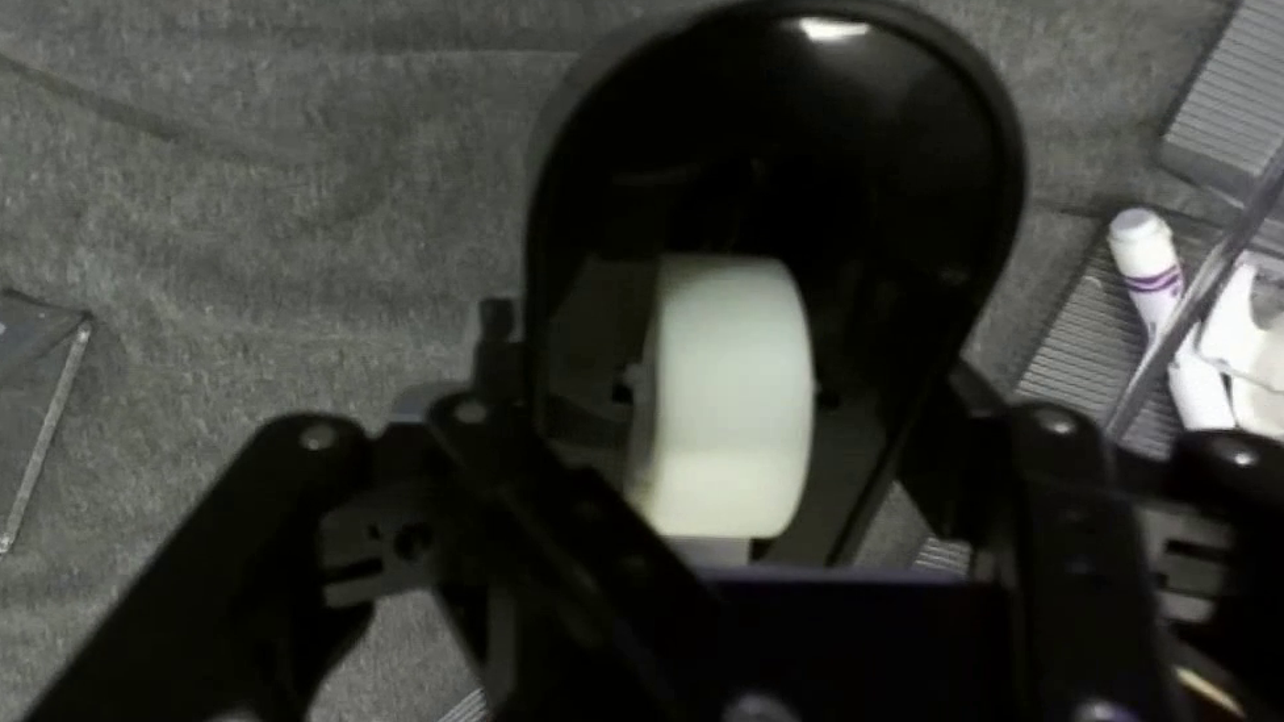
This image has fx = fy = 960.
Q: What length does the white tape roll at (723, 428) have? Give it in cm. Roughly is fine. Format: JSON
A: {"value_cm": 4}
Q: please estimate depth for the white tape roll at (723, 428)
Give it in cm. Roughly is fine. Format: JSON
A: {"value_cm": 14}
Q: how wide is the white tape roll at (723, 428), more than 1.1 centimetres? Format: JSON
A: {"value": true}
